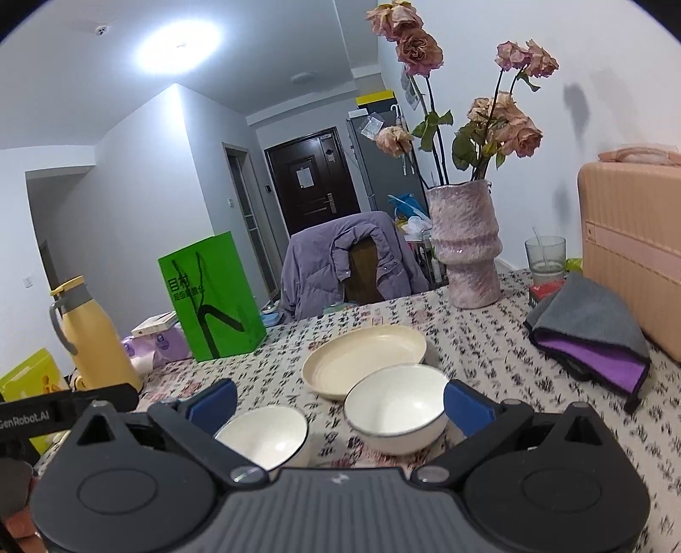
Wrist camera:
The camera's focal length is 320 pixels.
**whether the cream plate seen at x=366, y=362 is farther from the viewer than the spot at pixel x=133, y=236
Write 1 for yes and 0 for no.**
0

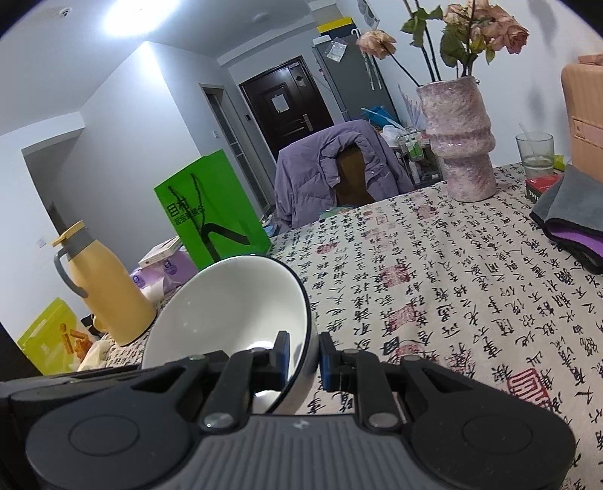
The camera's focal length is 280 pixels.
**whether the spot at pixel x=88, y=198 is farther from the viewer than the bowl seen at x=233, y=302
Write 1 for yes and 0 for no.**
1

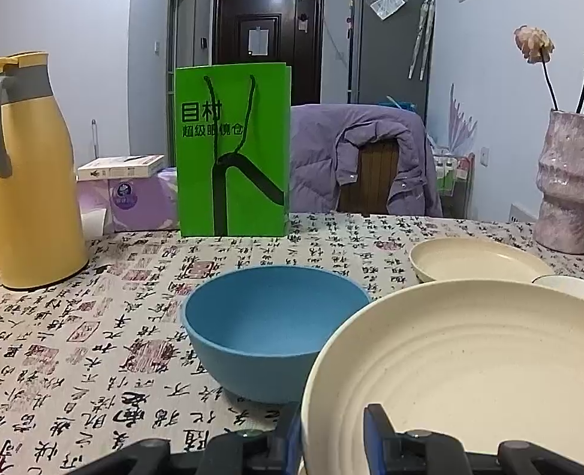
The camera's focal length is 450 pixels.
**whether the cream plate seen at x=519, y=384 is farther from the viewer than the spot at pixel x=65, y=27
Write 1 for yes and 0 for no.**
0

